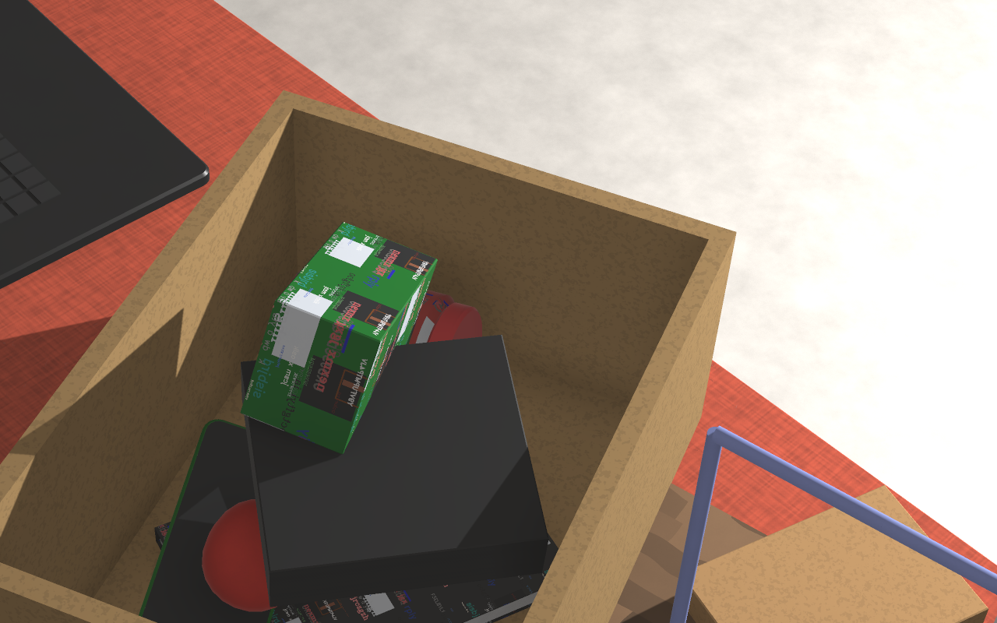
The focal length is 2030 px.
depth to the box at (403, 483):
1.11 metres
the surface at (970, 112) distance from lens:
2.61 metres
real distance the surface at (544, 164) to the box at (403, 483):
1.43 metres
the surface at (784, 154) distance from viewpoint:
2.54 metres
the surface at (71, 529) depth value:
1.14 metres
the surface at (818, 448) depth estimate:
1.32 metres
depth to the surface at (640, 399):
1.12 metres
